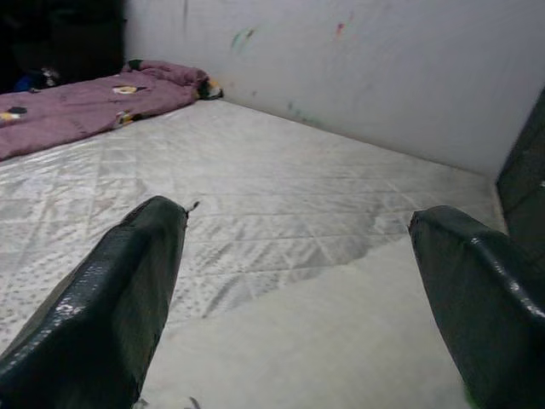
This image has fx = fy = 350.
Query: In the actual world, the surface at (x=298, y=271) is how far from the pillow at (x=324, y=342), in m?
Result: 0.324 m
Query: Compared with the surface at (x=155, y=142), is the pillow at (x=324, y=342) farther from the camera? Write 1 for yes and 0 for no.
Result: 0
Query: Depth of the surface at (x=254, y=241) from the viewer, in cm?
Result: 75.3 cm
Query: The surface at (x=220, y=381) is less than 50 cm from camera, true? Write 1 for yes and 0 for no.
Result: 1
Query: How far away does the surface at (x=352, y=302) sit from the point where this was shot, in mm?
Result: 434 mm
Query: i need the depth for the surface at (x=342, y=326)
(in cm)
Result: 39.1 cm
